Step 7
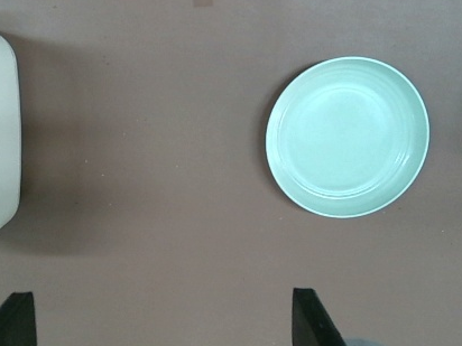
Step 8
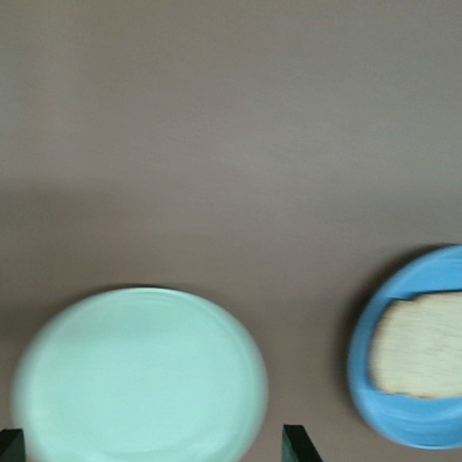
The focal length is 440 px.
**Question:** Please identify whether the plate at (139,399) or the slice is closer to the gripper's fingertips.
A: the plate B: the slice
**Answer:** A

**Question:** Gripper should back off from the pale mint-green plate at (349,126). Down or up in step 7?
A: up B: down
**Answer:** B

